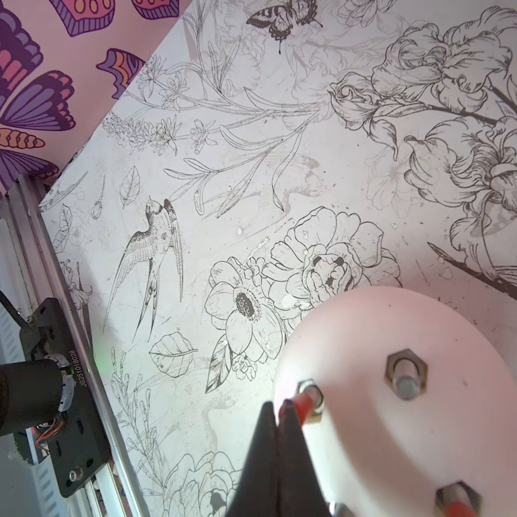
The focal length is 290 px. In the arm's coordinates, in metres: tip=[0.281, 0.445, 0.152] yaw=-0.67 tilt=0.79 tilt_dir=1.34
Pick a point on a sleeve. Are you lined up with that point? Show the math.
Sleeve: pixel (303, 401)
Going straight down, the gripper lands at: (301, 402)
Offset right in the picture ≈ 0.002 m
Offset up in the picture ≈ 0.001 m
Picture right, in the arm's axes = (cos(yaw), sin(yaw)) = (cos(-0.67), sin(-0.67)) = (0.784, -0.621)
Picture up, in the arm's axes = (-sin(yaw), cos(yaw)) = (0.621, 0.784)
Move = offset right × picture right + offset up × picture up = 0.002 × (0.784, -0.621) + 0.001 × (0.621, 0.784) = (0.002, 0.000) m
New position = tip + move = (0.281, 0.445) + (0.002, 0.000) = (0.283, 0.445) m
Length of the move = √(0.002² + 0.000²) = 0.002 m
Lined up (within 0.02 m)? 0.002 < 0.02, so yes
